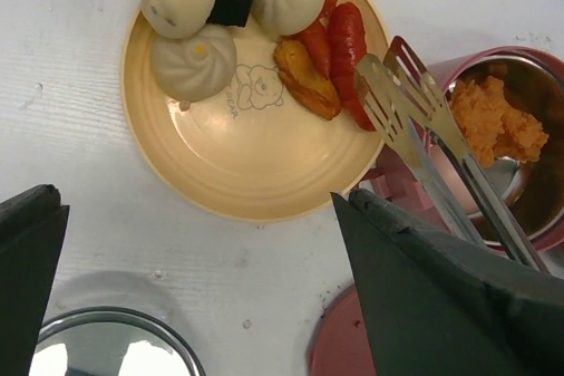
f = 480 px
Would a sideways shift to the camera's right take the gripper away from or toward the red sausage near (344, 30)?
toward
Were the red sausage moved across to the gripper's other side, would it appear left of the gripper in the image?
yes
